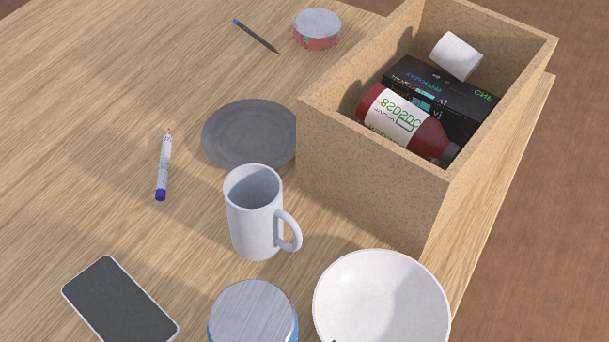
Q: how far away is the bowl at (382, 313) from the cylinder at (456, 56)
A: Roughly 35.3 cm.
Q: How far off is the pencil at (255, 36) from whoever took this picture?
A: About 94.3 cm from the camera.
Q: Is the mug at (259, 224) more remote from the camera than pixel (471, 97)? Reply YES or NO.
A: NO
